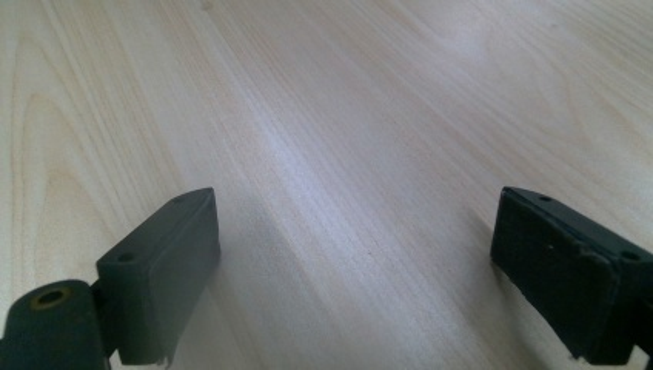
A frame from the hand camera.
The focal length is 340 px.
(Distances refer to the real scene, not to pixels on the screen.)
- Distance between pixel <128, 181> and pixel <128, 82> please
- 4.9 cm
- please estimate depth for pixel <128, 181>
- 11.5 cm
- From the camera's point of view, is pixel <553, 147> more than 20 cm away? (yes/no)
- No
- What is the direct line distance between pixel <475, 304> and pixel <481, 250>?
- 1.7 cm
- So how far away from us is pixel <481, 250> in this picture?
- 10.2 cm
